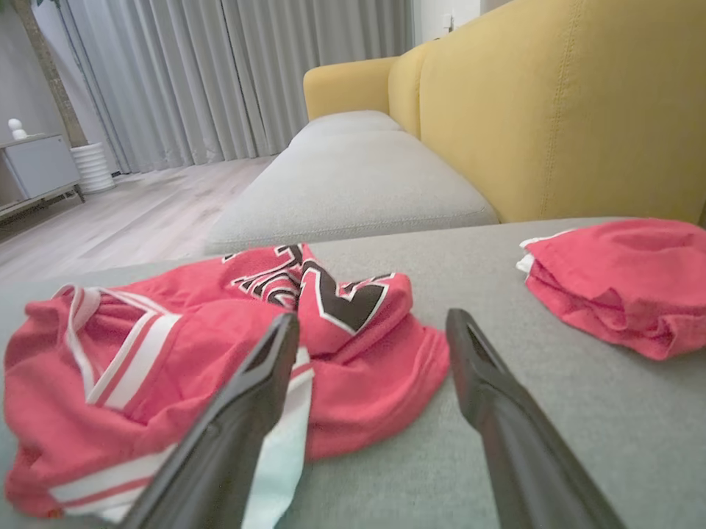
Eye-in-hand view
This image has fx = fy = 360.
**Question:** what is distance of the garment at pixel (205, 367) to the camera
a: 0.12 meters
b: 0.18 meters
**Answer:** b

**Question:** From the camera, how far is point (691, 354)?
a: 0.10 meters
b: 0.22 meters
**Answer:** b

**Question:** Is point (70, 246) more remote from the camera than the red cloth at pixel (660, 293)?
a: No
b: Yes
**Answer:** b

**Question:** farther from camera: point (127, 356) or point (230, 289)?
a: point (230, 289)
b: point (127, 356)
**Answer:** a

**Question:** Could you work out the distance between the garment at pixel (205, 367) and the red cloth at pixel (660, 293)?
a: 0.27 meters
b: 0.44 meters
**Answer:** a

